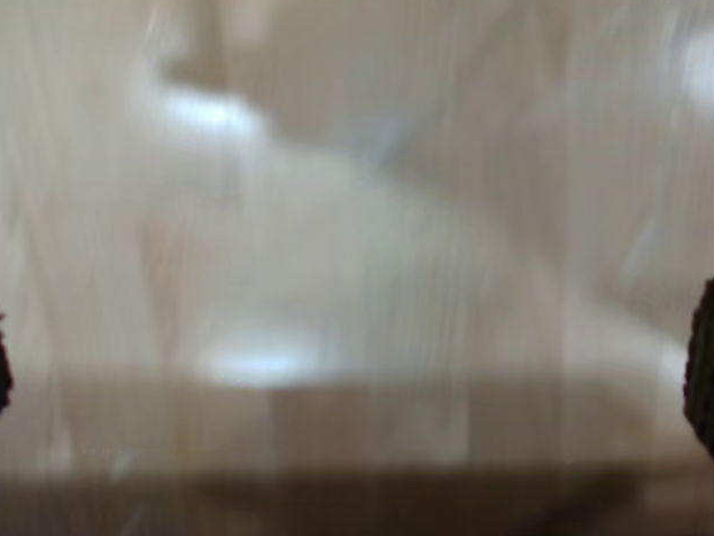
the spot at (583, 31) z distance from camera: 0.281 m
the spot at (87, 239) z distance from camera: 0.294 m
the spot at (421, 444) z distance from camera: 0.330 m
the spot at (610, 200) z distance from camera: 0.301 m
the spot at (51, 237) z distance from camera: 0.293 m
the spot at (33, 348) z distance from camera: 0.306 m
